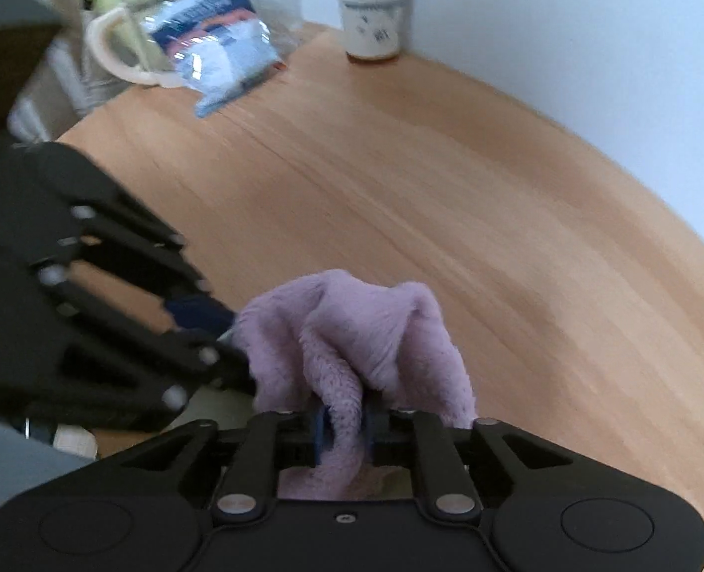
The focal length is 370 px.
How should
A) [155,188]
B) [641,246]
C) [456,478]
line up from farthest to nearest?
[155,188], [641,246], [456,478]

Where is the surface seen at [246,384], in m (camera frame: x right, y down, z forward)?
(-0.045, 0.042, 0.152)

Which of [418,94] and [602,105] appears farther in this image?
[418,94]

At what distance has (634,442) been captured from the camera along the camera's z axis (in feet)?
0.551

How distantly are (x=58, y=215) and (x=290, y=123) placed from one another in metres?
0.280

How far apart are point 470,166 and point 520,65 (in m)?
0.155

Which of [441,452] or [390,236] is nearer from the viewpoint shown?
[441,452]

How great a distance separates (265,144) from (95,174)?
217 millimetres

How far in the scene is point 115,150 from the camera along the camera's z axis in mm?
369

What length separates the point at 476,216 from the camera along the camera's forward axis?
10.38 inches

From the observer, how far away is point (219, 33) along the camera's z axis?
0.332 m

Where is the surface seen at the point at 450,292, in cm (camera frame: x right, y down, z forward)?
(6.3, 0.4, 23.3)

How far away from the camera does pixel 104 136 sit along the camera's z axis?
0.396 meters

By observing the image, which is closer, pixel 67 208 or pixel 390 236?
pixel 67 208

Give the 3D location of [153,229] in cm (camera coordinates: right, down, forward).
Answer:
(-8.5, -2.5, 14.3)

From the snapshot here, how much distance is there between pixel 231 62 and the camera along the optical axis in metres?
0.352

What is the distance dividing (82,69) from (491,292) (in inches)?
43.15

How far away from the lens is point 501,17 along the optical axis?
0.284 metres

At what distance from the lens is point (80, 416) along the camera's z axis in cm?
7.5

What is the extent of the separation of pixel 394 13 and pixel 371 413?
1.379 ft

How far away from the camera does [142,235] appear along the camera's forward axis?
141 mm

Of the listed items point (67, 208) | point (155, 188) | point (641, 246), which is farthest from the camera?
point (155, 188)

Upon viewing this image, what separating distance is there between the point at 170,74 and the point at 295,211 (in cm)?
34.8
